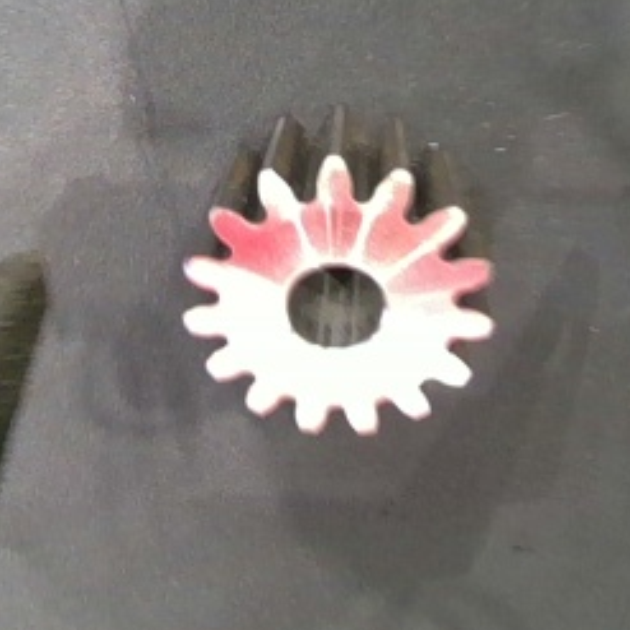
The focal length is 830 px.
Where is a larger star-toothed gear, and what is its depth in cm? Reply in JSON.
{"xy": [330, 233], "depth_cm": 12.6}
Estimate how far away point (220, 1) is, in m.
0.14
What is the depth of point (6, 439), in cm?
11.0
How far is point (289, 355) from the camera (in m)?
0.14
